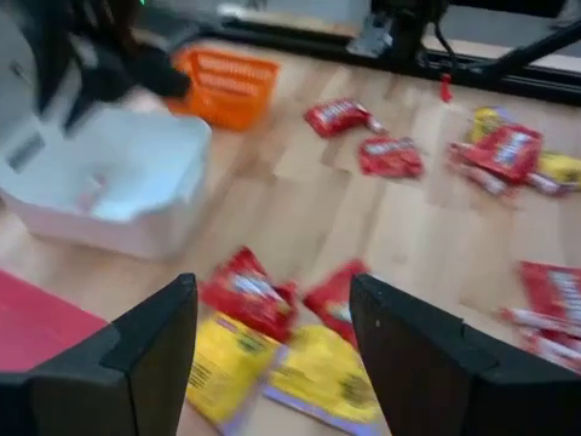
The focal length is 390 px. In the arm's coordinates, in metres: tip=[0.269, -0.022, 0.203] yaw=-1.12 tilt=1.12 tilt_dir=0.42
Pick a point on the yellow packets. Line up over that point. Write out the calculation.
Yellow packets: pixel (327, 379)
Where the gripper would land: below the picture
Gap right in the picture ~ 0.066 m
Gap up in the picture ~ 0.058 m
Picture right, in the arm's axes = (cos(yaw), sin(yaw)) = (cos(-1.12), sin(-1.12)) = (0.436, -0.900)
Picture up, in the arm's axes = (-sin(yaw), cos(yaw)) = (0.900, 0.436)
Move = gap right * picture right + gap up * picture up = 0.066 * (0.436, -0.900) + 0.058 * (0.900, 0.436) = (0.081, -0.034) m
New position = tip + move = (0.269, -0.022) + (0.081, -0.034) = (0.350, -0.056) m
Distance to move = sqrt(0.081**2 + (-0.034)**2) = 0.088 m
Lined up before the move (within 0.02 m)? 0.088 >= 0.02, so no
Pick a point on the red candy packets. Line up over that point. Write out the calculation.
Red candy packets: pixel (251, 291)
Where the gripper would land: below the picture
Gap right in the picture ~ 0.009 m
Gap up in the picture ~ 0.132 m
Picture right, in the arm's axes = (cos(yaw), sin(yaw)) = (cos(-1.12), sin(-1.12)) = (0.436, -0.900)
Picture up, in the arm's axes = (-sin(yaw), cos(yaw)) = (0.900, 0.436)
Move = gap right * picture right + gap up * picture up = 0.009 * (0.436, -0.900) + 0.132 * (0.900, 0.436) = (0.123, 0.049) m
New position = tip + move = (0.269, -0.022) + (0.123, 0.049) = (0.392, 0.027) m
Distance to move = sqrt(0.123**2 + 0.049**2) = 0.132 m
Lined up before the move (within 0.02 m)? 0.132 >= 0.02, so no
